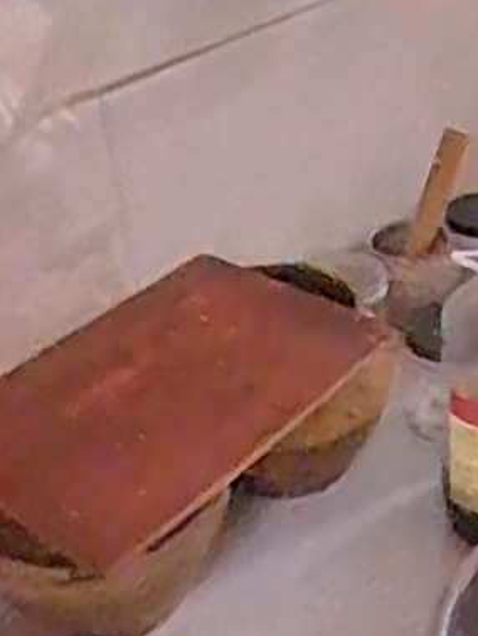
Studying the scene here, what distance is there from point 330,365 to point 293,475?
0.368 ft

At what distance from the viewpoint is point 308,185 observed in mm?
1242

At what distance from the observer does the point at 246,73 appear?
3.685ft

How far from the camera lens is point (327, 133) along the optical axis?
1.199 m

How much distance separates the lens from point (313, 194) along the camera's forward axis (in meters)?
1.252

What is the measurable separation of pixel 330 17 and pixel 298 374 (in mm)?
385

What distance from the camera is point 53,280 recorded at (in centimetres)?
83.7

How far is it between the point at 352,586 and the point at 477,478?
205 mm

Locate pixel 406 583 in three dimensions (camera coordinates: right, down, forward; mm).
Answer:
(147, 231, 978)

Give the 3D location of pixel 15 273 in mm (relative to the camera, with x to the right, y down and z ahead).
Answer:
(-162, -33, 804)

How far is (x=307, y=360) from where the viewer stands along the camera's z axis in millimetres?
895

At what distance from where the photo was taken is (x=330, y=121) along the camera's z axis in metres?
1.185

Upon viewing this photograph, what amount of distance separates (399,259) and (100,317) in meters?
0.318

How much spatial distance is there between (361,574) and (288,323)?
0.240 meters

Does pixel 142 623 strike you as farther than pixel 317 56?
No

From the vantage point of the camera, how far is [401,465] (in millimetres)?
974

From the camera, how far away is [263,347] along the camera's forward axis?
2.916 ft

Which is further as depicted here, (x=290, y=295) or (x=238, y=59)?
(x=238, y=59)

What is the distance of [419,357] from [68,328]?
0.295 meters

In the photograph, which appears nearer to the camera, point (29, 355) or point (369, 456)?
point (29, 355)

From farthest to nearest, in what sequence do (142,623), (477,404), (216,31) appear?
(216,31)
(142,623)
(477,404)

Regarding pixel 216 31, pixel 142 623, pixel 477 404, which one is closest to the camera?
pixel 477 404

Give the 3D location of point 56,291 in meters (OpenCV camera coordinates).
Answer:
(-0.139, -0.021, 0.844)
